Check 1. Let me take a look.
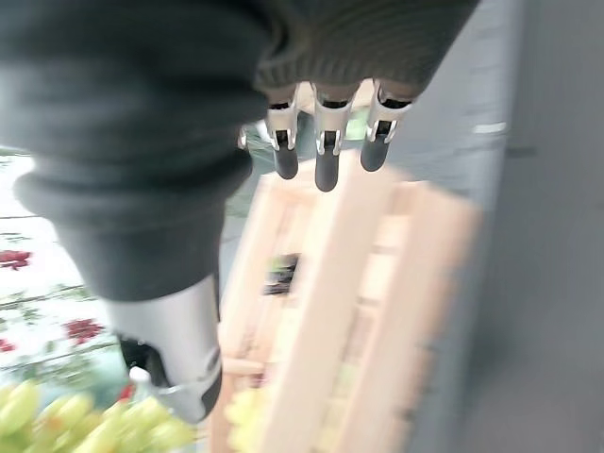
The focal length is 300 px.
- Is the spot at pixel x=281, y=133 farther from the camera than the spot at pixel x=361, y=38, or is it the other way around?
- The spot at pixel x=281, y=133 sits farther back.
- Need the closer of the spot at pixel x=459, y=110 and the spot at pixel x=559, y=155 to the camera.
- The spot at pixel x=559, y=155, I think.
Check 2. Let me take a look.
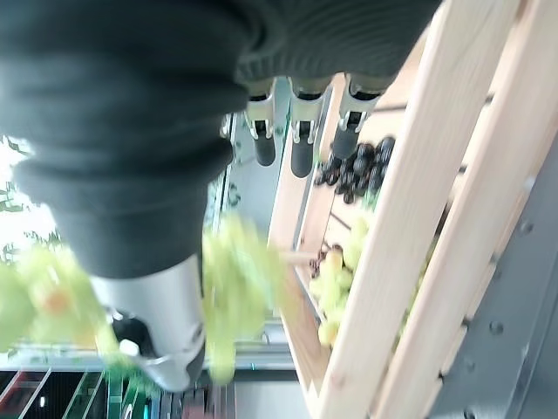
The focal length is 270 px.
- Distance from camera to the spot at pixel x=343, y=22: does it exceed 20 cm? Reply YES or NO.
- NO
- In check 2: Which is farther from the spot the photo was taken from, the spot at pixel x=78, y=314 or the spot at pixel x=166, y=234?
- Probably the spot at pixel x=78, y=314.
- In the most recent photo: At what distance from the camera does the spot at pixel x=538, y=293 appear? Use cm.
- Roughly 22.7 cm from the viewpoint.
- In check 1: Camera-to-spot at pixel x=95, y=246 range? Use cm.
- Close to 5.5 cm.
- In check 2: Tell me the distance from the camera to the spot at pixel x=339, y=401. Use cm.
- 28.5 cm from the camera.
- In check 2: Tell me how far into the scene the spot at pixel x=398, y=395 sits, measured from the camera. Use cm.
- Maybe 29.1 cm.
